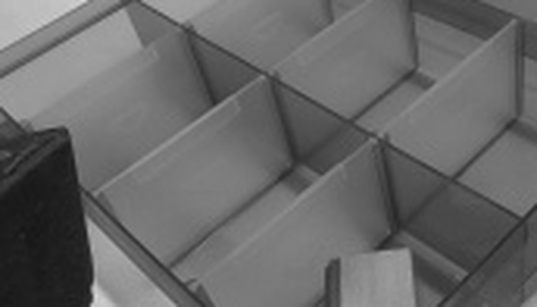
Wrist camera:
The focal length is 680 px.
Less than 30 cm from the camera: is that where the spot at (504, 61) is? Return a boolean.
True
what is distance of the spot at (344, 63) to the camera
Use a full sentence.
As far as I can tell, the spot at (344, 63) is 23.5 cm from the camera.
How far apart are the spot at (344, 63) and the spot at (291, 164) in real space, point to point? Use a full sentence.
From the spot at (344, 63) to the spot at (291, 164) it is 3.9 cm.
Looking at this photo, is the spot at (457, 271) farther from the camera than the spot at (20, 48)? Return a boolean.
False
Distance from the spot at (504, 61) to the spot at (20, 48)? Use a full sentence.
A string stretched from the spot at (20, 48) to the spot at (504, 61) would measure 17.3 cm.
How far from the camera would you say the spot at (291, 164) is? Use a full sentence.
In this image, the depth of the spot at (291, 164) is roughly 23.8 cm.
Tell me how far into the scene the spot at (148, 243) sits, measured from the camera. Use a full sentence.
The spot at (148, 243) appears at a camera distance of 21.2 cm.
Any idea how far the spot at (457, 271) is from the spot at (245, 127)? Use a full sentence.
The actual distance between the spot at (457, 271) and the spot at (245, 127) is close to 7.9 cm.
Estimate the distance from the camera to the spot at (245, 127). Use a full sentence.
From the viewpoint of this photo, the spot at (245, 127) is 21.7 cm away.
